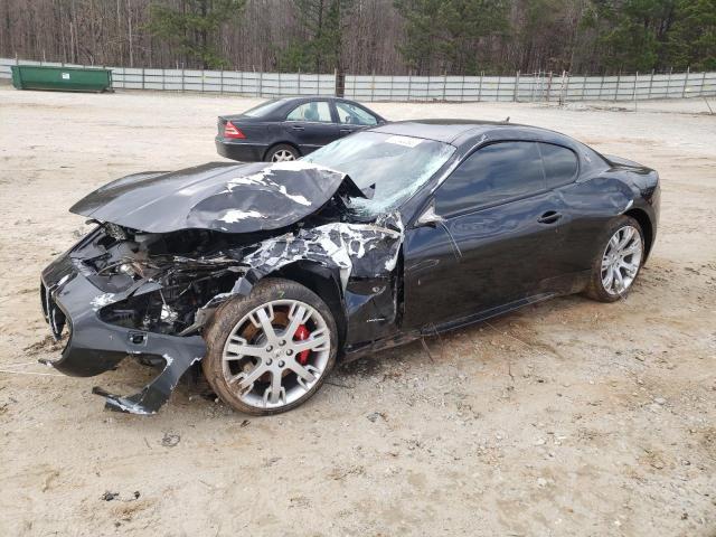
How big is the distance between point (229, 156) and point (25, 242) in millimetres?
4464

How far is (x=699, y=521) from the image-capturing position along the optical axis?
246cm

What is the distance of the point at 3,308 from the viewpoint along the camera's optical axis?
13.9 ft

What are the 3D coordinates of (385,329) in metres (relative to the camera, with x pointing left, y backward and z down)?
(-0.16, -3.39, 0.35)

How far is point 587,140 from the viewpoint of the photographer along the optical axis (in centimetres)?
1688

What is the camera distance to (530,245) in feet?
12.8

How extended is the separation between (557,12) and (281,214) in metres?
64.2

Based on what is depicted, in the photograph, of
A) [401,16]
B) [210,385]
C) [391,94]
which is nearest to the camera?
[210,385]

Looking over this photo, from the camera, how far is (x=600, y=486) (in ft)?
8.73

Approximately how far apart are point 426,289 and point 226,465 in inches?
58.2

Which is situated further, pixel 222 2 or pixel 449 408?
pixel 222 2

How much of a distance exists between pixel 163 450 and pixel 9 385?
1142 mm

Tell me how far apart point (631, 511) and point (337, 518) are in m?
1.26

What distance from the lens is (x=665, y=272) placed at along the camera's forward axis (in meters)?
5.62

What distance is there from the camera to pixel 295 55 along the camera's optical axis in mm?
51156

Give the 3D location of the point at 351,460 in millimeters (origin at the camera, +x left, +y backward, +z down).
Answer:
(29, -2781, 910)

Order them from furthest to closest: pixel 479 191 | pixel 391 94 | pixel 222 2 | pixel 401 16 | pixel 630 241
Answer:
pixel 401 16 > pixel 222 2 > pixel 391 94 > pixel 630 241 > pixel 479 191

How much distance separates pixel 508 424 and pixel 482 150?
178 centimetres

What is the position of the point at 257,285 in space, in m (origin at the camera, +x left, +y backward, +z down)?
(0.51, -2.97, 0.09)

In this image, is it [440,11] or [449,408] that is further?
[440,11]

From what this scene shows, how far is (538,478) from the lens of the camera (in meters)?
2.70

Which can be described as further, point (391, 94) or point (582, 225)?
point (391, 94)

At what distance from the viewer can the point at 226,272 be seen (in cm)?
301
